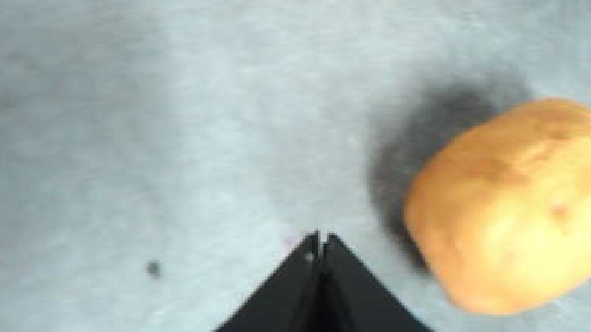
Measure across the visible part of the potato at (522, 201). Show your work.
Actual size ≈ 5.9 cm
Opposite edges: (479, 125), (573, 289)
Apparent size = √((573 - 479)² + (289 - 125)²) = 189 px
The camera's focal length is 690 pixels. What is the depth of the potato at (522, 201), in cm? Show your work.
Distance from the camera = focal length · actual size / apparent size = 690 · 5.9 / 189 = 21.5 cm
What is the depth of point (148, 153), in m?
0.193
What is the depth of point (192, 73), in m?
0.204
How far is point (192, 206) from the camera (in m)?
0.199
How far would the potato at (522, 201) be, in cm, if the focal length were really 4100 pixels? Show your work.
Distance from the camera = focal length · actual size / apparent size = 4100 · 5.9 / 189 = 128.0 cm
